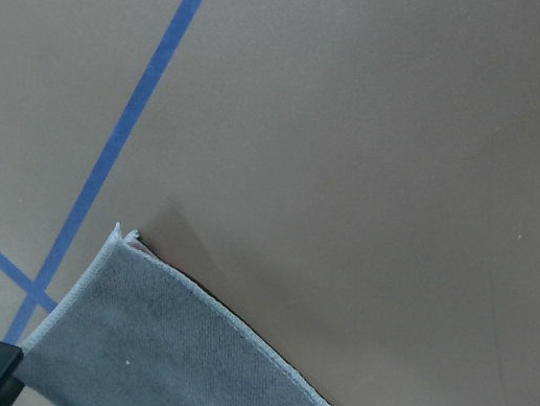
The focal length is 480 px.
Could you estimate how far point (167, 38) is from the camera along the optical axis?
265 millimetres

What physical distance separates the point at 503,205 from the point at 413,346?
85mm

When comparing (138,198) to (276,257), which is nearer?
(276,257)

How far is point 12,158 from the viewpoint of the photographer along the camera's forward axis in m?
0.31

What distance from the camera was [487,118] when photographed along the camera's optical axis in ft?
0.72

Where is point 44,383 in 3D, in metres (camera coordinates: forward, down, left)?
(0.312, 0.114, 0.143)

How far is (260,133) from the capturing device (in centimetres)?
25.6

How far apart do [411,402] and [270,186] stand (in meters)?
0.14

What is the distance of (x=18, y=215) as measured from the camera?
1.048ft

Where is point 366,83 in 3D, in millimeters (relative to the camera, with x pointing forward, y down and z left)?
(234, -59, -47)

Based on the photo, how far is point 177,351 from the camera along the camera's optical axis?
286mm

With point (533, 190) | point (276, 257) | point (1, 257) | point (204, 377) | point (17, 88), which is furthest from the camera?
point (1, 257)

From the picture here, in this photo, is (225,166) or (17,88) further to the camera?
(17,88)

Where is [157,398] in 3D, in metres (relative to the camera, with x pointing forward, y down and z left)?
(0.296, 0.118, 0.068)

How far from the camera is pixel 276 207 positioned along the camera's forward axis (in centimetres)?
25.9

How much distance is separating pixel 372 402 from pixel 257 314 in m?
0.08

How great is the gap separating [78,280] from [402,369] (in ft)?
0.64

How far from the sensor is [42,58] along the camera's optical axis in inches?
11.59

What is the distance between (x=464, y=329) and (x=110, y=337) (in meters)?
0.20

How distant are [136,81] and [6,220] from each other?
0.14m

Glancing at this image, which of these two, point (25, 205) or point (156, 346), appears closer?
point (156, 346)

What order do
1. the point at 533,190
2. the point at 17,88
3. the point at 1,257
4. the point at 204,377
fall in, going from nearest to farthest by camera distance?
the point at 533,190 < the point at 204,377 < the point at 17,88 < the point at 1,257

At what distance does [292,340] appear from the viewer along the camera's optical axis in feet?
0.88
